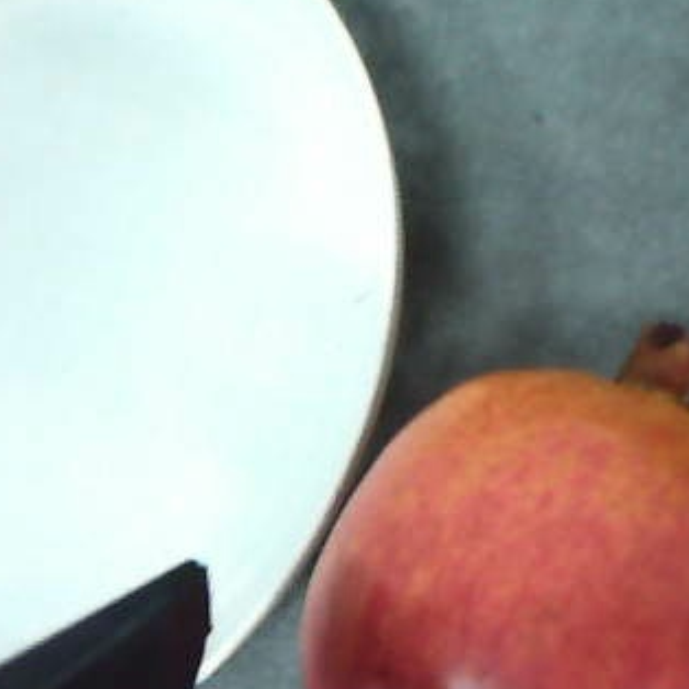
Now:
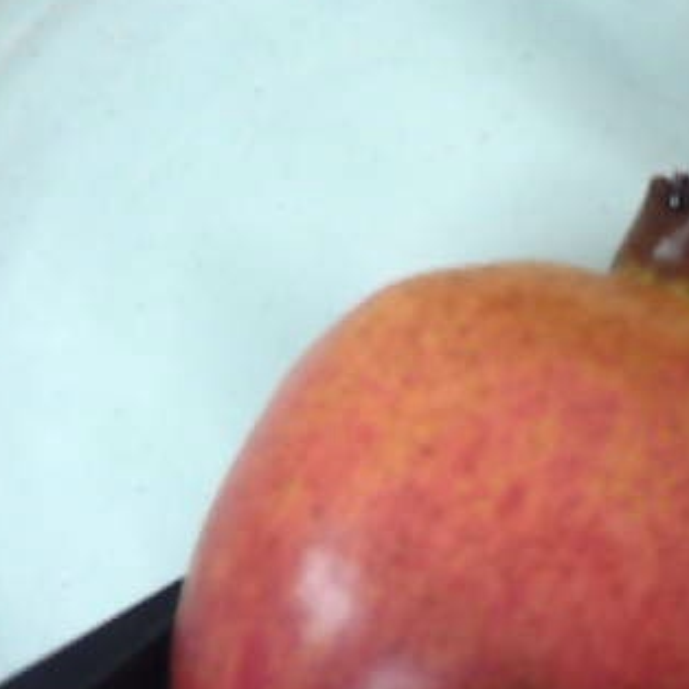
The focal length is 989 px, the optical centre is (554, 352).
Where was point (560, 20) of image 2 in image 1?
[76, 38]
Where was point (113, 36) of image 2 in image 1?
out of view
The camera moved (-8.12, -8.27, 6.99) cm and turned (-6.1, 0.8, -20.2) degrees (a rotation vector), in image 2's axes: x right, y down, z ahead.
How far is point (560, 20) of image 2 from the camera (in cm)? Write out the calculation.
Match in image 1: (76, 38)
Lens distortion: small
With the camera's turn undone = (76, 38) rotated by (6.1, -0.8, 20.2) degrees = (200, -242)
Parallax in x = 200 − 560 = -360 px
Pixels from centre = 200 − 554 = -354 px
Depth = (focal length × move right − pixels from centre × move ahead) ÷ parallax = (989 × (-8.12) − (-354) × 6.99) ÷ (-360) = (-8030.68 − (-2474.46)) ÷ (-360) = -5556.22 ÷ (-360) = 15.4 cm
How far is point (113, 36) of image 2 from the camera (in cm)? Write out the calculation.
Match in image 1: out of view, so can't triangulate
Estimated depth ≈ 16.4 cm
